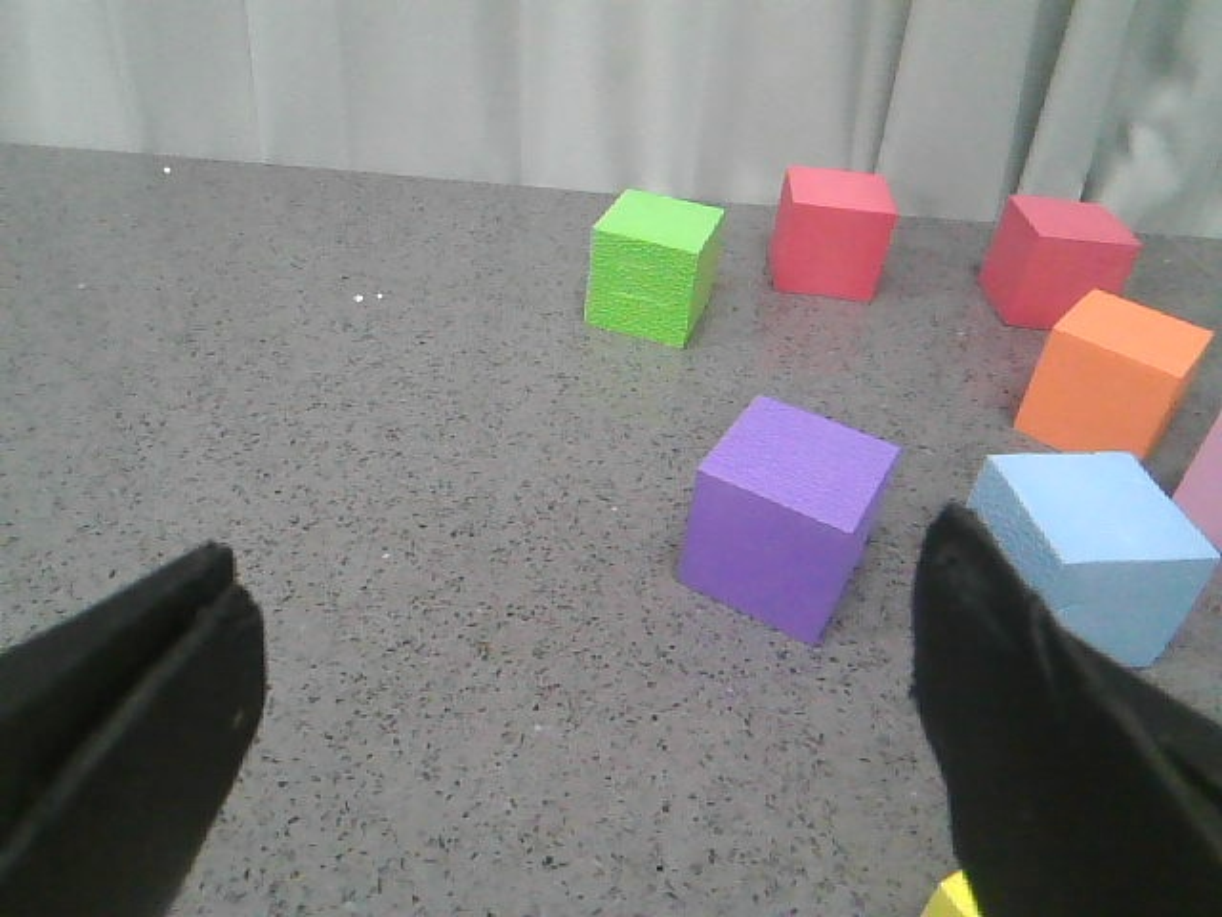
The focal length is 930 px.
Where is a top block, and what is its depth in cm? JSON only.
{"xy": [1058, 249], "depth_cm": 54.8}
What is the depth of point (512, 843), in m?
0.286
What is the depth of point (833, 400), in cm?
49.7
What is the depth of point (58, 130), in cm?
67.4
